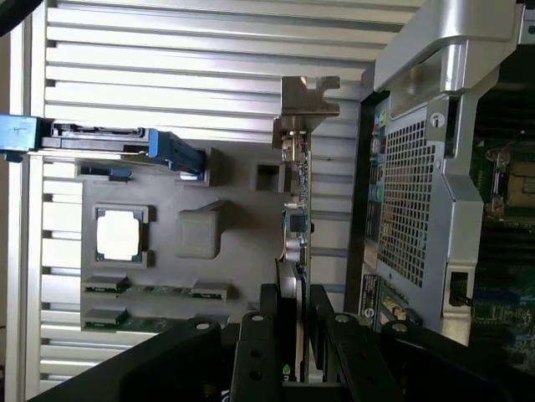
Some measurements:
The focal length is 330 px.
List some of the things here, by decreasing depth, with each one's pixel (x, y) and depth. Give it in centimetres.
1. gray foam tray: [252, 242], 34.9 cm
2. green circuit board: [158, 325], 34.0 cm
3. green circuit board: [133, 291], 33.6 cm
4. cpu processor: [121, 237], 33.2 cm
5. green circuit board: [502, 172], 32.8 cm

